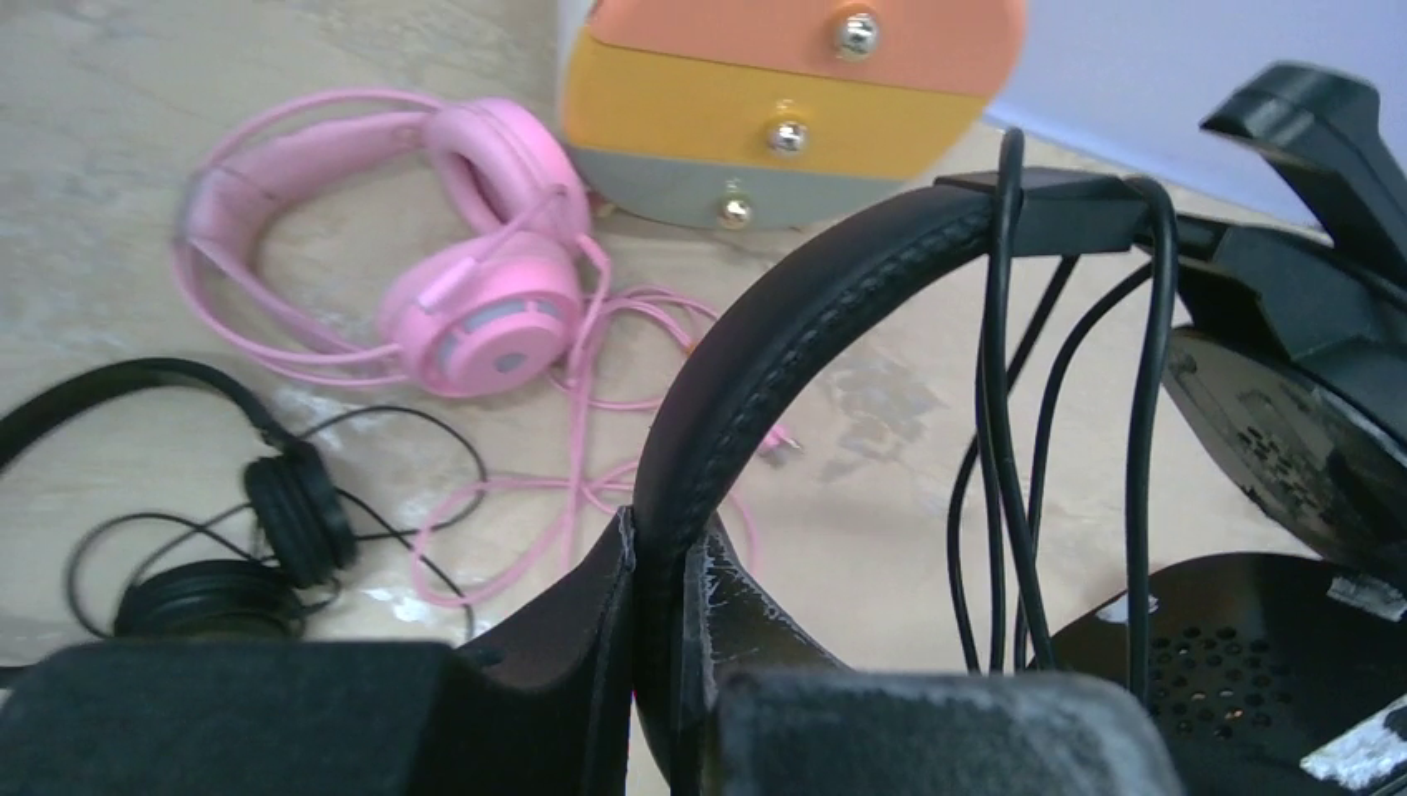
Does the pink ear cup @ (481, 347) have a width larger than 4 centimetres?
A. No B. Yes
B. Yes
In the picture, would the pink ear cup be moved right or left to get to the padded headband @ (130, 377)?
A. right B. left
B. left
